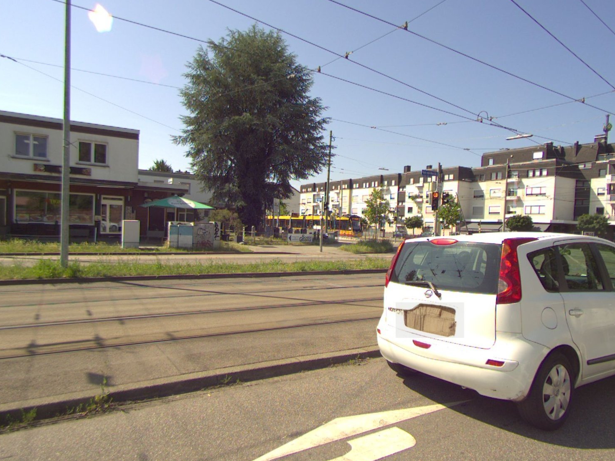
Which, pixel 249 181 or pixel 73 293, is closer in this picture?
pixel 73 293

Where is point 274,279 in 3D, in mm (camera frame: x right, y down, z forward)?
(-908, 1268, 10994)

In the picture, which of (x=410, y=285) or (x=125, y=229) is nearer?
(x=410, y=285)

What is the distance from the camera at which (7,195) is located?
23.8m

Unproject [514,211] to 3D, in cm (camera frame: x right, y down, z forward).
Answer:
(3310, -290, 6828)

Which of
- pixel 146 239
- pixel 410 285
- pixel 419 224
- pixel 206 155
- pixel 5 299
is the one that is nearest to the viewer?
pixel 410 285

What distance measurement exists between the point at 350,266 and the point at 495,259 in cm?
1068

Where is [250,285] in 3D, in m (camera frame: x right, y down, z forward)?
(-1.35, 1.26, 9.68)

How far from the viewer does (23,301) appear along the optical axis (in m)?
6.81

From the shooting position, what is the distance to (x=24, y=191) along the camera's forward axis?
28.3 meters

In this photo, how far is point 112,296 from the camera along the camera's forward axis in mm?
7626

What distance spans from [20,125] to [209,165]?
1564 centimetres

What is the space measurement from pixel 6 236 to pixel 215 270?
17214 millimetres

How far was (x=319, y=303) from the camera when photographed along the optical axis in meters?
8.05

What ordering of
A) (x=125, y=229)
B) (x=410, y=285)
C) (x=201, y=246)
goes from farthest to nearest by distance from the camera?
(x=201, y=246), (x=125, y=229), (x=410, y=285)

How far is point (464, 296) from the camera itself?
3.46 meters

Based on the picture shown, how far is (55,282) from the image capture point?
8.70 m

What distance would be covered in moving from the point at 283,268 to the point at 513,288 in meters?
9.45

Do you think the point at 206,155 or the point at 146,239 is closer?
the point at 146,239

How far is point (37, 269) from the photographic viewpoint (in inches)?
350

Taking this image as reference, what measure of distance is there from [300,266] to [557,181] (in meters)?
65.2

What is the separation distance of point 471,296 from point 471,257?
40 centimetres

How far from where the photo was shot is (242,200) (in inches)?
1359
